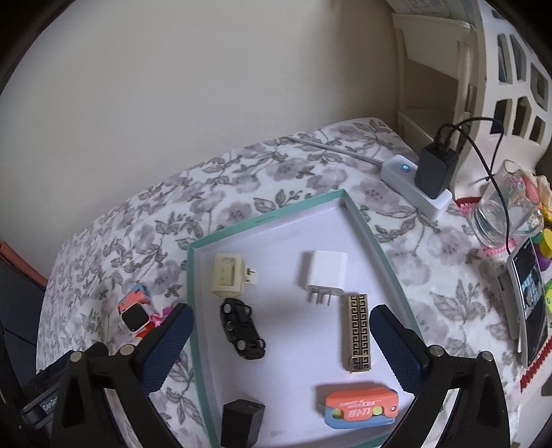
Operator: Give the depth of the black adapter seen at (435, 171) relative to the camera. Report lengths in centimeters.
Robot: 19.6
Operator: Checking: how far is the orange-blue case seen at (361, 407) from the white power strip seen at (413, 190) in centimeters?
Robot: 27.3
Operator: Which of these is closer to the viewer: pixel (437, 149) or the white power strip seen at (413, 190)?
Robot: pixel (437, 149)
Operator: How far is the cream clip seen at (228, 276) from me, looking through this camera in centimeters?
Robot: 24.5
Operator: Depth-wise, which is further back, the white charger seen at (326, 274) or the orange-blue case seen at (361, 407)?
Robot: white charger
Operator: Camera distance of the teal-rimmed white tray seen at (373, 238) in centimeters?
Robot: 22.5
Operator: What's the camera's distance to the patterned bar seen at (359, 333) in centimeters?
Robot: 18.3
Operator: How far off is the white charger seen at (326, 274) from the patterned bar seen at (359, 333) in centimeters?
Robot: 7.0
